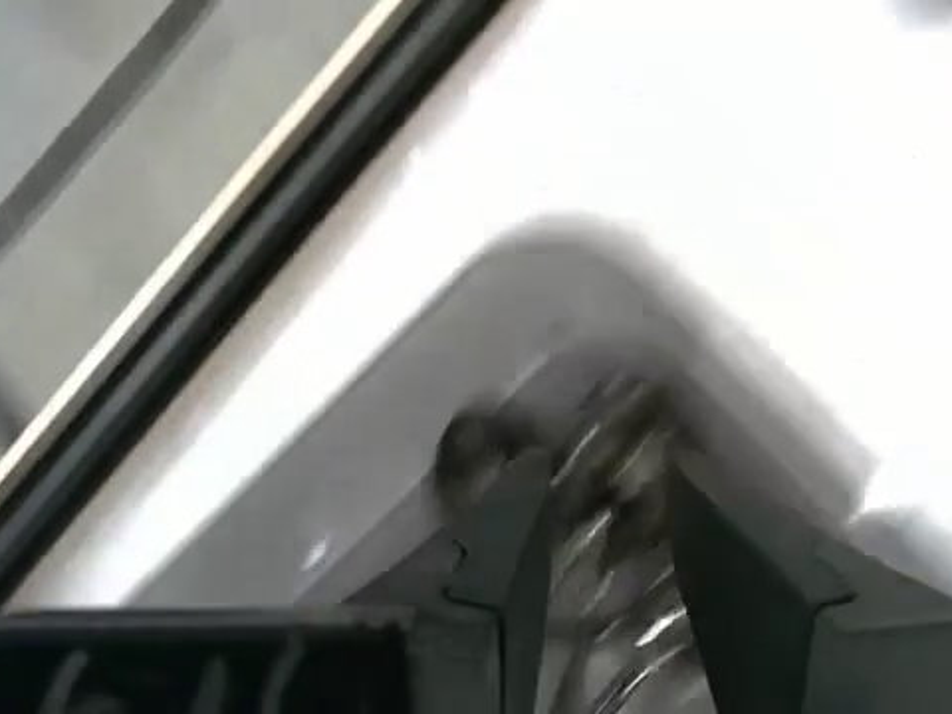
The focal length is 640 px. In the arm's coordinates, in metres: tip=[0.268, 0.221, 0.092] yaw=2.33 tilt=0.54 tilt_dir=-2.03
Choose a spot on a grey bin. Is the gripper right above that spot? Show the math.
Grey bin: pixel (588, 258)
Spot straight below the gripper: (646, 469)
Gap right in the image: about -0.020 m
Gap up in the image: about 0.070 m
Image right, in the arm's axes = (cos(yaw), sin(yaw)) = (cos(2.33), sin(2.33)) = (-0.688, 0.725)
Image up, in the arm's axes = (-sin(yaw), cos(yaw)) = (-0.725, -0.688)
Move = gap right * image right + gap up * image up = -0.020 * (-0.688, 0.725) + 0.070 * (-0.725, -0.688) = (-0.037, -0.063) m
Target = tip + move = (0.268, 0.221) + (-0.037, -0.063) = (0.231, 0.158) m
Distance to move = sqrt((-0.037)^2 + (-0.063)^2) = 0.073 m
Lined up (within 0.02 m)? 0.073 >= 0.02, so no
